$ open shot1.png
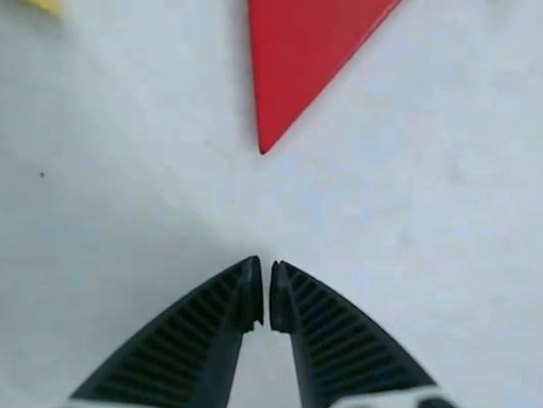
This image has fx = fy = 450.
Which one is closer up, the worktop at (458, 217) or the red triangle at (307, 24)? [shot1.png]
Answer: red triangle
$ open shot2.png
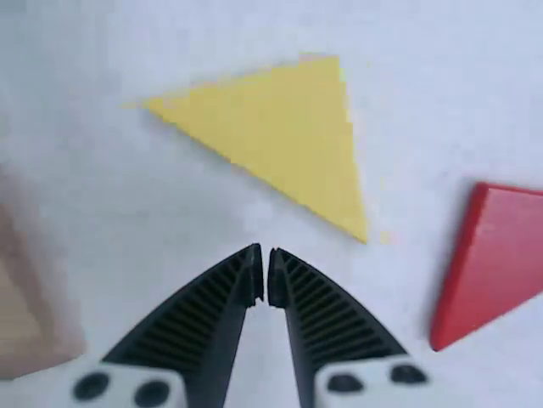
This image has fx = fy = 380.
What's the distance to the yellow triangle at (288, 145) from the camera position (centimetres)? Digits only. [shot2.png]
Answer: 14.1
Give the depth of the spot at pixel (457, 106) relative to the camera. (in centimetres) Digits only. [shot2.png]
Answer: 13.7
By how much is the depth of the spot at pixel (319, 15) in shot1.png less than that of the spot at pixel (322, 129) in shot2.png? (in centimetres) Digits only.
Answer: 3.2
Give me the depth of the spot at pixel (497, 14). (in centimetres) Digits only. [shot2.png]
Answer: 13.1
